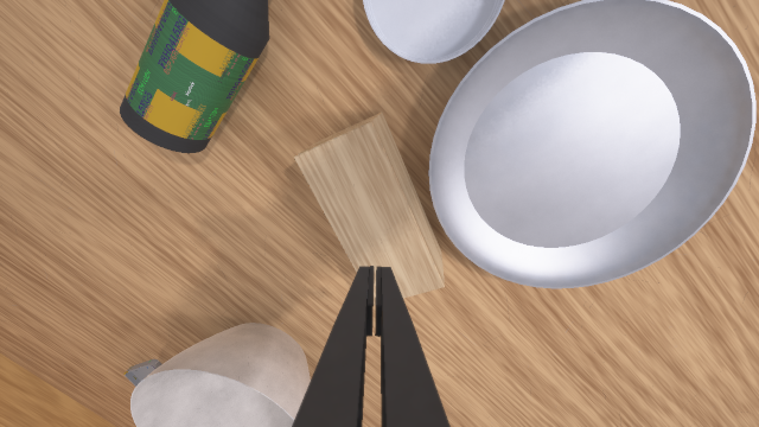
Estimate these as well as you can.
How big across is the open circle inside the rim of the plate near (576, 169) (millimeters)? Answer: 221
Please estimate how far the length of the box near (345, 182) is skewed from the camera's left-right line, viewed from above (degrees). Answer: 66
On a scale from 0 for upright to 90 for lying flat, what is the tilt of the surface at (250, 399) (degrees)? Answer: 28
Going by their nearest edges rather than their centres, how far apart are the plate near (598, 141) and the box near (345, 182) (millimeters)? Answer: 13
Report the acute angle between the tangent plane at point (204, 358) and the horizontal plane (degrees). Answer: 78
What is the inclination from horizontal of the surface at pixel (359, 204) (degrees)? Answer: 0
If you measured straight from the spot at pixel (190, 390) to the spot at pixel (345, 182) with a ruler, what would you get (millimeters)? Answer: 358
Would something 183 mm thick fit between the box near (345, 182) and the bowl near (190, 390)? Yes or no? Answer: no
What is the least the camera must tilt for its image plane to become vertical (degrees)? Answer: 65
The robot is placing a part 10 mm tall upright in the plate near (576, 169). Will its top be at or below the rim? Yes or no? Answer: yes
